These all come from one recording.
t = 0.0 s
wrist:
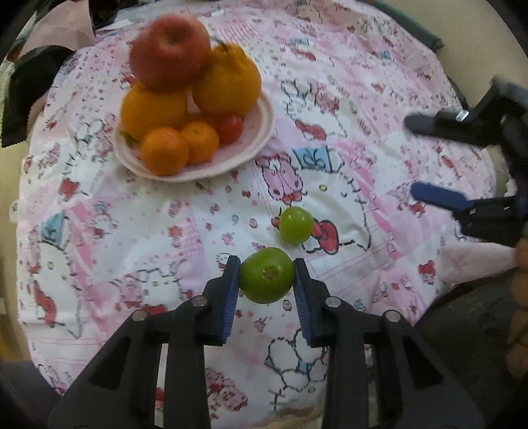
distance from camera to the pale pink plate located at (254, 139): 0.22 metres.
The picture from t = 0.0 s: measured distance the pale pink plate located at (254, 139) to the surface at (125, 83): 0.26 metres.
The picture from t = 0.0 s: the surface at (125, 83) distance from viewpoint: 0.23 metres.
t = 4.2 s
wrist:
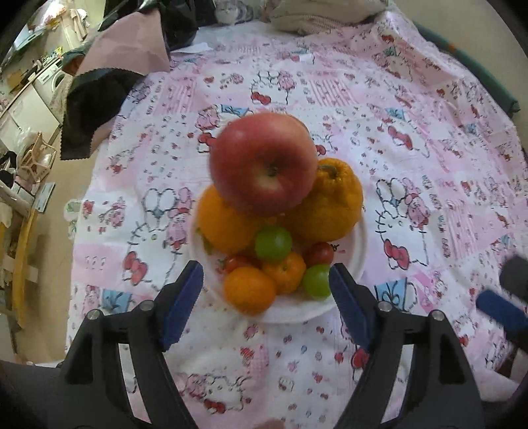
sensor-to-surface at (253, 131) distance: 0.12 metres.
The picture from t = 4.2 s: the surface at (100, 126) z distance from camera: 0.31 metres.
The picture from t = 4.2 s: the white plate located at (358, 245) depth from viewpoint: 0.21 metres.
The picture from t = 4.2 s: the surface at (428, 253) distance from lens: 0.21 metres.
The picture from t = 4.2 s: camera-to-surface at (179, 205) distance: 0.24 metres.
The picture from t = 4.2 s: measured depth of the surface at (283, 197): 0.13 metres.
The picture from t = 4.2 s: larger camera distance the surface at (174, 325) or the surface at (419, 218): The surface at (419, 218).
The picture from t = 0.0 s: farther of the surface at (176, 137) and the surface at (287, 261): The surface at (176, 137).
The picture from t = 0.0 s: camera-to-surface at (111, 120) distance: 0.20 metres.
